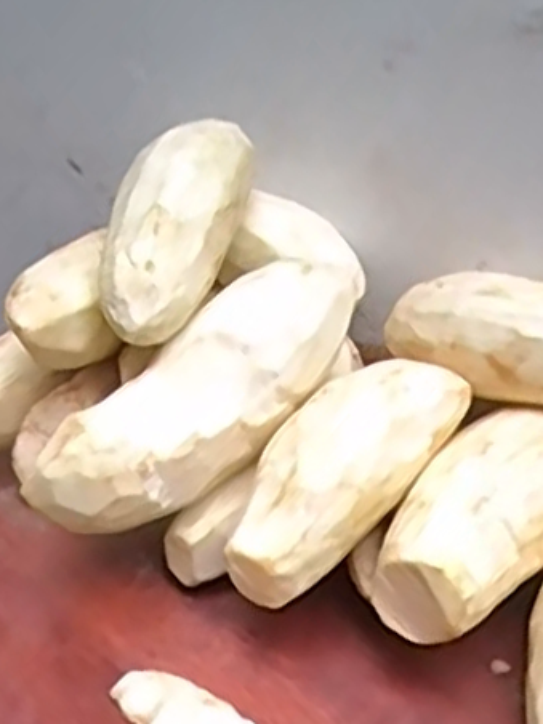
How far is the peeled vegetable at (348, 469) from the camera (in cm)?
47.7
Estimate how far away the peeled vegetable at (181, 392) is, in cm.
49.3
